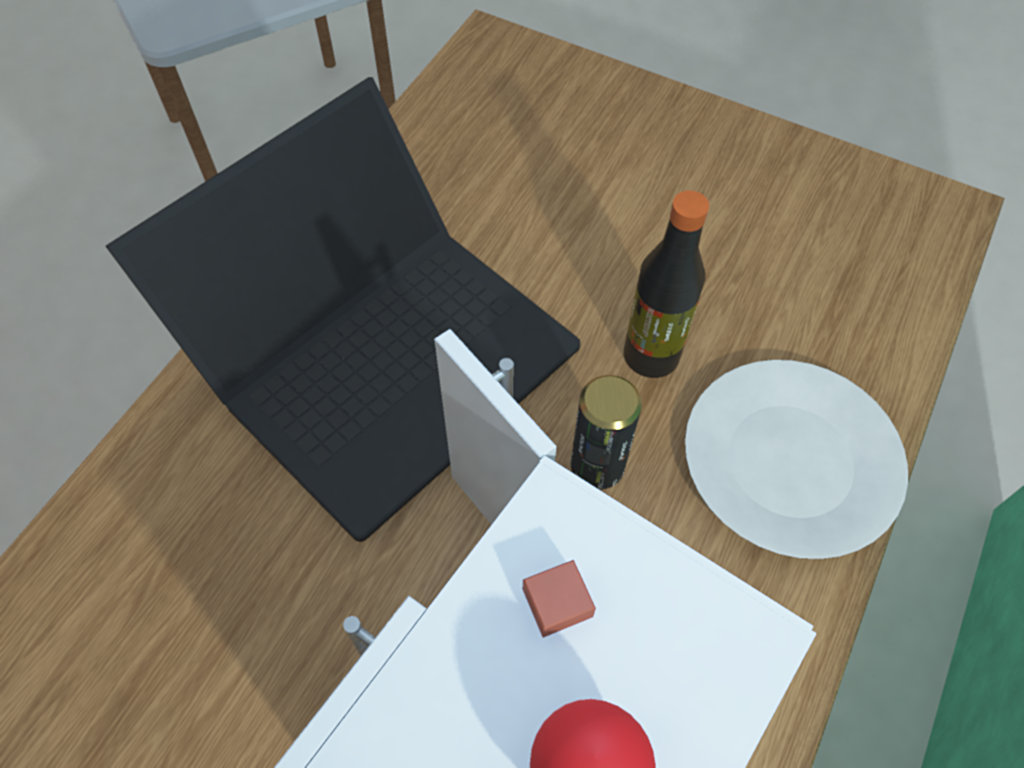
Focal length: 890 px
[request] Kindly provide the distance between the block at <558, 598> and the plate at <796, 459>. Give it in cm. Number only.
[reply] 42.5
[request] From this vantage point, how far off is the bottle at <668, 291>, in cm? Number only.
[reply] 79.4
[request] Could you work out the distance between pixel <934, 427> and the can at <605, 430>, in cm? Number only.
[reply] 112.3
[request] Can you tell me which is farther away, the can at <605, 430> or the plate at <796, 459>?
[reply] plate
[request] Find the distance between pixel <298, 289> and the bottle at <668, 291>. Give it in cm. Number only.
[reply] 37.4
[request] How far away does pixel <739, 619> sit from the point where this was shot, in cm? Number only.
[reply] 54.3
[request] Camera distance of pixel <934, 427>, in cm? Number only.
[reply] 162.3
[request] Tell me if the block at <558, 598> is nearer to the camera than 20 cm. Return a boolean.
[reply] false
